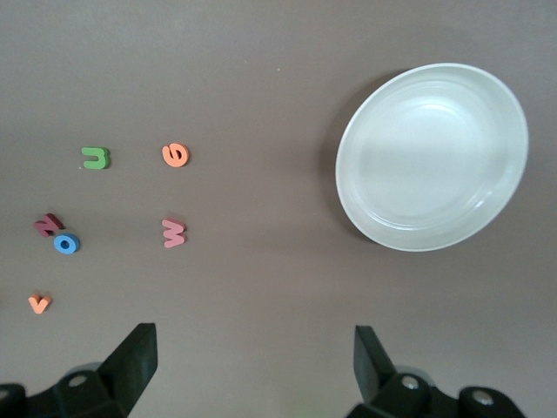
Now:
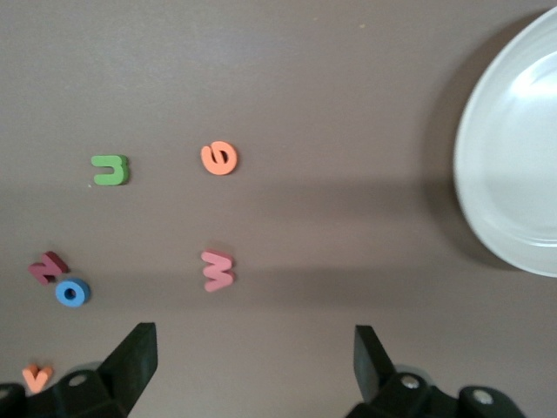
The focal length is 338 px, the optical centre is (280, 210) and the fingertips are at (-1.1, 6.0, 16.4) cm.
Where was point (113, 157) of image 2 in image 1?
[98, 149]
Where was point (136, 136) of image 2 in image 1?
[115, 135]
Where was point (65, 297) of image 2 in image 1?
[61, 246]
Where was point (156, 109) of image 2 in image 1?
[130, 116]
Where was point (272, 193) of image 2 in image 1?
[213, 181]
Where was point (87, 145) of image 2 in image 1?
[78, 139]
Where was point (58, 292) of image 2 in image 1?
[56, 242]
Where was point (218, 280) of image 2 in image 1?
[173, 240]
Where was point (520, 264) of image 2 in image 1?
[368, 233]
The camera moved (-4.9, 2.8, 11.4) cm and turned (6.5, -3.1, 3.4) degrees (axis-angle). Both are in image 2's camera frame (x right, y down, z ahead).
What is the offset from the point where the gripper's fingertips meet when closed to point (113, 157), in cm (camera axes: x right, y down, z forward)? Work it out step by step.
In image 1: (98, 149)
Lens distortion: small
With the camera's turn undone = (98, 149) rotated by (-6.5, 3.1, -3.4) degrees = (121, 199)
Shift in y = 199 - 157 = 42 px
Pixels from centre = 199 - 210 = -11 px
Depth = (focal length * move down - pixels from centre * move ahead) / shift = (338 * 2.8 - (-11) * 11.4) / 42 = (946.4 - (-125.4)) / 42 = 1071.8 / 42 = 25.5 cm
Right of the camera = (x - centre x) * depth / focal length = (113 - 280) * 25.5 / 338 = -12.6 cm
Down from the camera = (y - centre y) * depth / focal length = (157 - 210) * 25.5 / 338 = -4.0 cm
From the fingertips = (right, down, depth) - fingertips = (-12.6, -4.0, 25.5) - (-1.1, 6.0, 16.4) = (-11.5, -10.0, 9.1) cm
Between the fingers? no
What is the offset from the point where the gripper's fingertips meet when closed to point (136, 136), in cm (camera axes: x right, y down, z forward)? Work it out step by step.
In image 1: (115, 135)
Lens distortion: small
With the camera's turn undone = (115, 135) rotated by (-6.5, 3.1, -3.4) degrees = (137, 185)
Shift in y = 185 - 136 = 49 px
Pixels from centre = 185 - 210 = -25 px
Depth = (focal length * move down - pixels from centre * move ahead) / shift = (338 * 2.8 - (-25) * 11.4) / 49 = (946.4 - (-285)) / 49 = 1231.4 / 49 = 25.1 cm
Right of the camera = (x - centre x) * depth / focal length = (136 - 280) * 25.1 / 338 = -10.7 cm
Down from the camera = (y - centre y) * depth / focal length = (136 - 210) * 25.1 / 338 = -5.5 cm
From the fingertips = (right, down, depth) - fingertips = (-10.7, -5.5, 25.1) - (-1.1, 6.0, 16.4) = (-9.6, -11.5, 8.7) cm
Between the fingers? no
